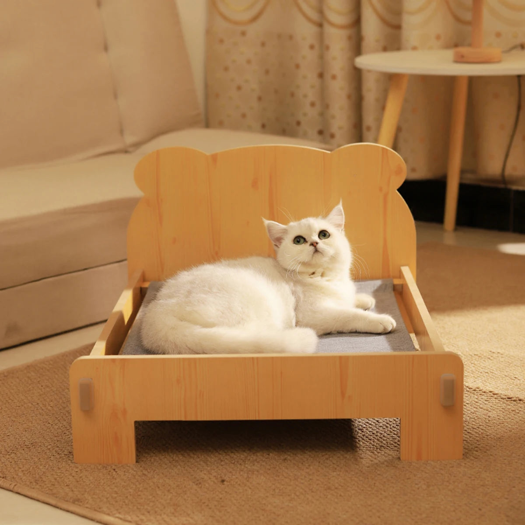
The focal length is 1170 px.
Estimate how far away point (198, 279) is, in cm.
166.4
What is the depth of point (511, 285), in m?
2.288
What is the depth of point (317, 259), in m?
1.718
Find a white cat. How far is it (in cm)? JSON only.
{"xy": [264, 297], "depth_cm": 165.5}
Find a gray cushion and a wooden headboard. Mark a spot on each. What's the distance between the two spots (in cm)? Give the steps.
Gray cushion: pixel (331, 340), depth: about 166.3 cm
Wooden headboard: pixel (268, 190), depth: about 189.1 cm
Offset across the image: about 24.4 cm
Depth offset = 189.1 - 166.3 = 22.8 cm
Straight-line distance = sqrt(offset across the image^2 + depth offset^2) = sqrt(24.4^2 + 22.8^2) = 33.4 cm
